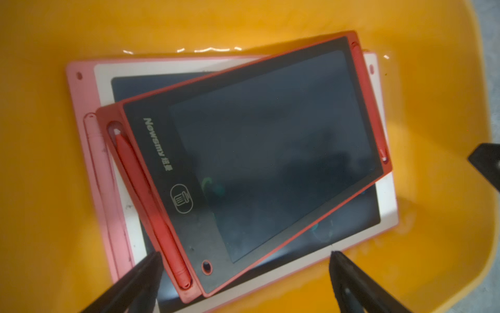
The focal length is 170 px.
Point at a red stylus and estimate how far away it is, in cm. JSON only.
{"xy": [129, 160], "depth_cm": 11.7}
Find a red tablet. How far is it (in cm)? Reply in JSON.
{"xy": [243, 150], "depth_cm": 13.8}
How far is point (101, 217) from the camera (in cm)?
12.5
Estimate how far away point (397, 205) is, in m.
0.210
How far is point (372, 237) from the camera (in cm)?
19.8
